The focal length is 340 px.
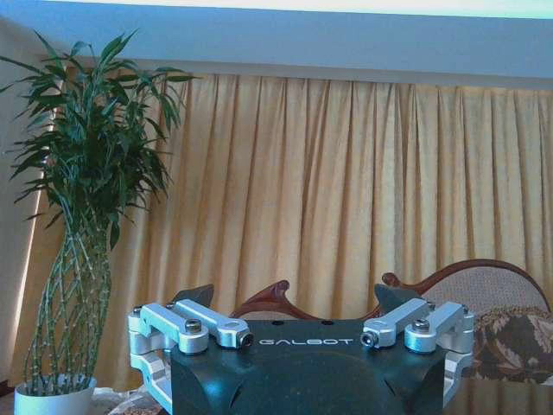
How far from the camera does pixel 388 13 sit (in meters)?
1.702

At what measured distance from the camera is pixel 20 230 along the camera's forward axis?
228.5 centimetres

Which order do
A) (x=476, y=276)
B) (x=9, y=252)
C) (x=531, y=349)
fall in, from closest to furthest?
(x=531, y=349) < (x=476, y=276) < (x=9, y=252)

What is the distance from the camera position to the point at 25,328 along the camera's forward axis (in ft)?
7.533

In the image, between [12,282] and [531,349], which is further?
[12,282]

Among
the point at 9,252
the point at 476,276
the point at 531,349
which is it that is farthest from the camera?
the point at 9,252

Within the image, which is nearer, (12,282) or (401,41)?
(401,41)

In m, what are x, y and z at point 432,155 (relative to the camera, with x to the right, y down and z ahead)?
(1.104, -0.409, 2.420)

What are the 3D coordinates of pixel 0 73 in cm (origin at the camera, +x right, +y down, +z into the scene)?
(-169.7, -85.3, 206.5)

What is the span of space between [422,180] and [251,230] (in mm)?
1257

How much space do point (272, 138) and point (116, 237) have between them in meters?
1.241

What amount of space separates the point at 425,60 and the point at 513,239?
1.336 meters

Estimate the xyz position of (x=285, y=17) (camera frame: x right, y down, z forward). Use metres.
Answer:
(0.040, -1.030, 1.787)

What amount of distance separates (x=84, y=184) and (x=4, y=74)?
1.141m

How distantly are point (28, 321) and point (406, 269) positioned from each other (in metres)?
2.604

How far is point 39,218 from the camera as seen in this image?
93.62 inches

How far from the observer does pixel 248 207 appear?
2397 mm

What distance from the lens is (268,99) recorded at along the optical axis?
8.247 ft

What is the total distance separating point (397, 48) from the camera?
6.557 ft

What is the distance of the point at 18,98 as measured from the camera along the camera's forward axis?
220.3cm

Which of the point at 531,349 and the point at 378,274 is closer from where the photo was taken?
the point at 531,349

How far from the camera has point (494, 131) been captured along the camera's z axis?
2446mm

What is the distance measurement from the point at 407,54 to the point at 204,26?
3.968ft
